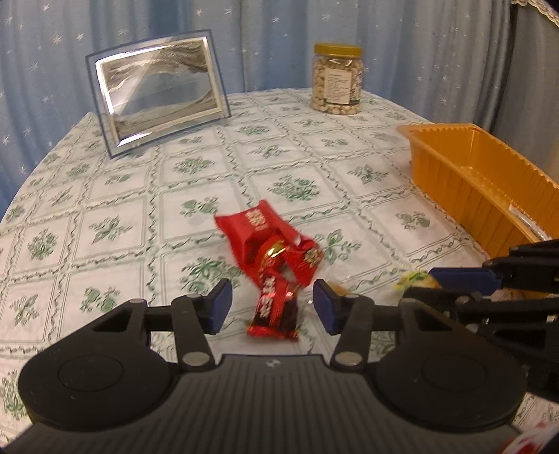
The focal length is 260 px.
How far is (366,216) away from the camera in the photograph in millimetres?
248

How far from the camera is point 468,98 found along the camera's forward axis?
0.870 metres

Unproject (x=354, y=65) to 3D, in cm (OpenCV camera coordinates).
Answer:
(15.4, -29.4, 41.2)

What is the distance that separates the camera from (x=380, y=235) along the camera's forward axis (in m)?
0.228

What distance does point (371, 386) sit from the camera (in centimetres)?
4.9

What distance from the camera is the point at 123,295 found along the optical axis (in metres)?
0.179

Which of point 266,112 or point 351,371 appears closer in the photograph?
point 351,371

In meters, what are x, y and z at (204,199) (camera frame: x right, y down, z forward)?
(-0.072, -0.023, 0.267)

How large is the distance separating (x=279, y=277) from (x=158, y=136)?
1.043 feet

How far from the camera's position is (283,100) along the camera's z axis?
0.539m

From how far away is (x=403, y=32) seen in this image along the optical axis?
65.6 centimetres

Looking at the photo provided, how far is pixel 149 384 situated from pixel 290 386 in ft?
0.108

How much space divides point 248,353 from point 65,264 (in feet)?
0.655

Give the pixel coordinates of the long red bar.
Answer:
(274,310)

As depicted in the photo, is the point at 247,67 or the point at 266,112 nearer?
the point at 266,112

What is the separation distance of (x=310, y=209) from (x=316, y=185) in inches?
1.65

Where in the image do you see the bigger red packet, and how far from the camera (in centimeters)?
(258, 227), 20.3 centimeters

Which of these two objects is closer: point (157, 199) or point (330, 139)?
point (157, 199)

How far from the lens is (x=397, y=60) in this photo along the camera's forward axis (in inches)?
29.05
